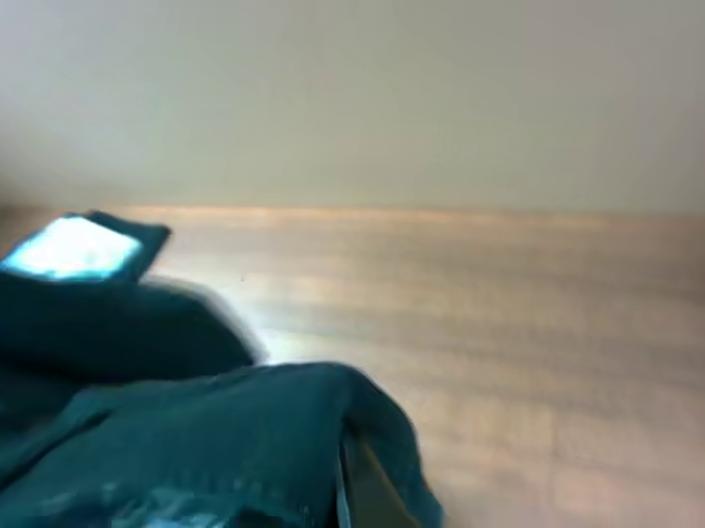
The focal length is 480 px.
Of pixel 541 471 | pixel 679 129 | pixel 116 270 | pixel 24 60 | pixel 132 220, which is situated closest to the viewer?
pixel 541 471

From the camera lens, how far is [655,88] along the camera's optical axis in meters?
0.497

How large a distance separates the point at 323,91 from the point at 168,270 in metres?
0.400

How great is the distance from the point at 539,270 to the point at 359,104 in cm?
31.7

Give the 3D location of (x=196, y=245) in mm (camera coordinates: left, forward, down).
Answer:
(266, 797, -31)

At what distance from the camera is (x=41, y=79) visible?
2.161 feet

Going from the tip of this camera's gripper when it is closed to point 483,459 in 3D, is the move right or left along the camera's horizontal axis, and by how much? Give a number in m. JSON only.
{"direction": "right", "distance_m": 0.144}

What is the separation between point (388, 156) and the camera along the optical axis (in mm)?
656

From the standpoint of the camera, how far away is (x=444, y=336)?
606 mm

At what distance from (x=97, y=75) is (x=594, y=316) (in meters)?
0.717

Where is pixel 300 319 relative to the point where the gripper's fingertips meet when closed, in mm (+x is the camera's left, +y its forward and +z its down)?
(69, 572, 43)

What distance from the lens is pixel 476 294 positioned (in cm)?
63.2

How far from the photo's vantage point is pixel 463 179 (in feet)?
2.189

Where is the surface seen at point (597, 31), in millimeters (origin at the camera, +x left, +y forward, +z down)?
(-230, 456, -220)

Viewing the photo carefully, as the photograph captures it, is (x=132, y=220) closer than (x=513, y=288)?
No

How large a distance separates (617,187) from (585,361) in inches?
9.22

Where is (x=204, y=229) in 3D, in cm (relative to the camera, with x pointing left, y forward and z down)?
(25.6, 81.5, -6.0)

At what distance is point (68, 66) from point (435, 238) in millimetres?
563

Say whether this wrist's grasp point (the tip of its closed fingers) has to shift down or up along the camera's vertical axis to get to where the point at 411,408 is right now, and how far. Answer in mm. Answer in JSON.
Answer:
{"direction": "down", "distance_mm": 135}

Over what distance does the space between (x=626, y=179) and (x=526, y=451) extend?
0.357 m

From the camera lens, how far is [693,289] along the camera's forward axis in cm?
57.7

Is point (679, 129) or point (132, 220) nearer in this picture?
point (679, 129)

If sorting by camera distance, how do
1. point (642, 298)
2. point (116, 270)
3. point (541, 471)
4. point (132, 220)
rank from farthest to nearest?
point (132, 220)
point (116, 270)
point (642, 298)
point (541, 471)

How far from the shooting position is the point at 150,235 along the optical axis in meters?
0.820

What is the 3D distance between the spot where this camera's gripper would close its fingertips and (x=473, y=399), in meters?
0.495

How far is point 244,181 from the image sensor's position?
2.516ft

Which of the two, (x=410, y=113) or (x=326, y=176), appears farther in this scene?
(x=326, y=176)
